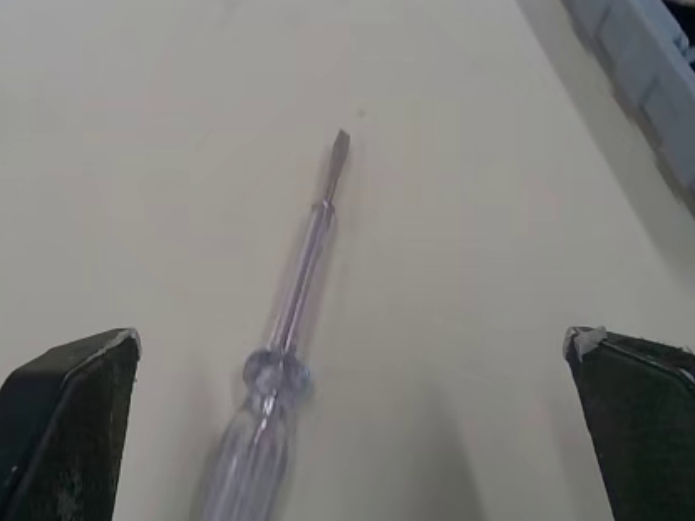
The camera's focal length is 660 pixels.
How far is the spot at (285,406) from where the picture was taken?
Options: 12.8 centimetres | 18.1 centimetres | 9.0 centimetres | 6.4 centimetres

12.8 centimetres

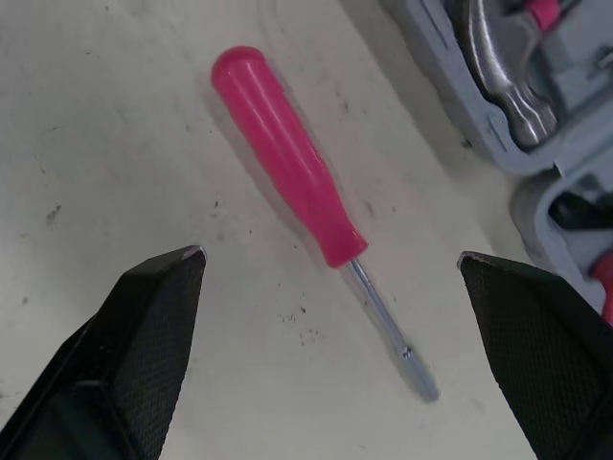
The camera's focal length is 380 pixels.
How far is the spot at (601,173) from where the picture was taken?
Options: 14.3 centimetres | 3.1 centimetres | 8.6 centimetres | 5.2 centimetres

14.3 centimetres

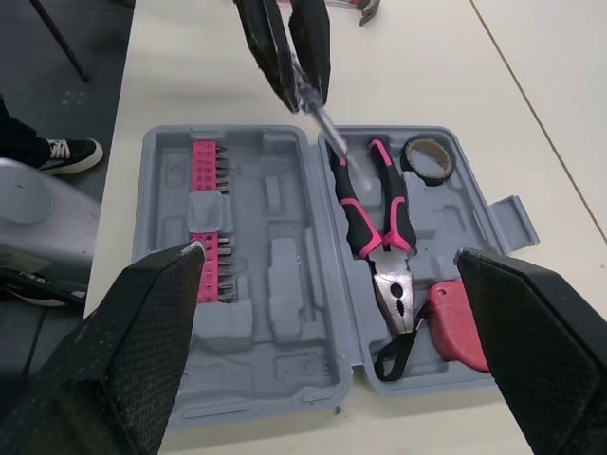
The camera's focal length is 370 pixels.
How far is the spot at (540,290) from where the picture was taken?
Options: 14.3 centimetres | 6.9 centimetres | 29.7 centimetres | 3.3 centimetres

6.9 centimetres

